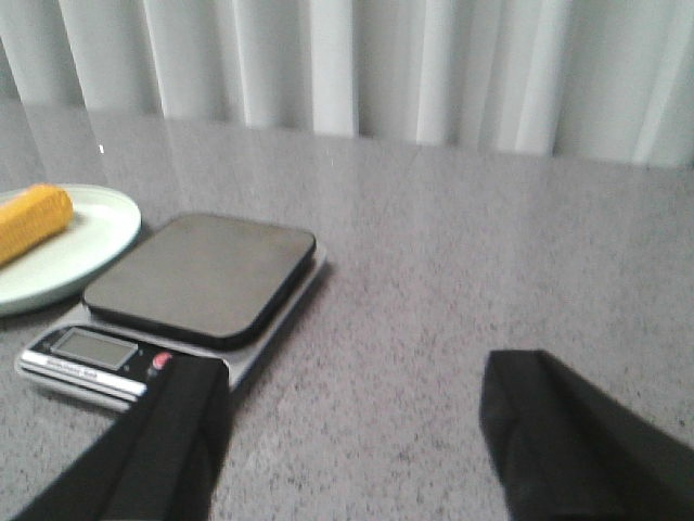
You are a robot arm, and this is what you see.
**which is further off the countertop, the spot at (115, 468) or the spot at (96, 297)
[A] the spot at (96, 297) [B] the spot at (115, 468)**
B

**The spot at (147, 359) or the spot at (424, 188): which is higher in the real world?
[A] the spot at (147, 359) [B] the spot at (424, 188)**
A

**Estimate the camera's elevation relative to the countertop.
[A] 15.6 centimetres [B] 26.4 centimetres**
B

